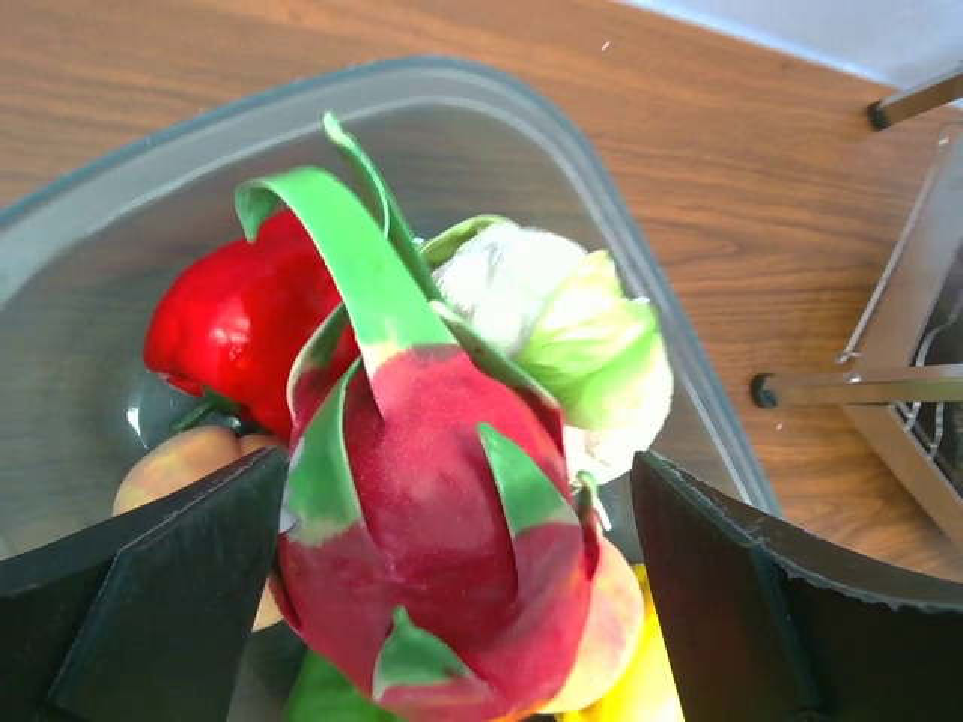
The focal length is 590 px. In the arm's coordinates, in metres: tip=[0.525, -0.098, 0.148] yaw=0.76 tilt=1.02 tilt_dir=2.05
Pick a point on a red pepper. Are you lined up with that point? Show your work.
Red pepper: pixel (232, 324)
Where the gripper would land if lowered straight down: (458, 462)
Error right in the picture ≈ -0.053 m
Error up in the picture ≈ 0.041 m
Picture right, in the arm's axes = (cos(yaw), sin(yaw)) = (cos(0.76), sin(0.76)) = (0.725, 0.689)
Picture up, in the arm's axes = (-sin(yaw), cos(yaw)) = (-0.689, 0.725)
Move = error right × picture right + error up × picture up = -0.053 × (0.725, 0.689) + 0.041 × (-0.689, 0.725) = (-0.067, -0.007) m
Target = tip + move = (0.525, -0.098) + (-0.067, -0.007) = (0.458, -0.105) m
Distance to move = √((-0.067)² + (-0.007)²) = 0.067 m
Lined up (within 0.02 m)? 0.067 ≥ 0.02, so no
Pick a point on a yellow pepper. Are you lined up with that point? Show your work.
Yellow pepper: pixel (643, 695)
Where the gripper would land if lowered straight down: (458, 462)
Error right in the picture ≈ 0.112 m
Error up in the picture ≈ -0.102 m
Picture right, in the arm's axes = (cos(yaw), sin(yaw)) = (cos(0.76), sin(0.76)) = (0.725, 0.689)
Picture up, in the arm's axes = (-sin(yaw), cos(yaw)) = (-0.689, 0.725)
Move = error right × picture right + error up × picture up = 0.112 × (0.725, 0.689) + (-0.102) × (-0.689, 0.725) = (0.151, 0.003) m
Target = tip + move = (0.525, -0.098) + (0.151, 0.003) = (0.676, -0.095) m
Distance to move = √(0.151² + 0.003²) = 0.151 m
Lined up (within 0.02 m)? 0.151 ≥ 0.02, so no
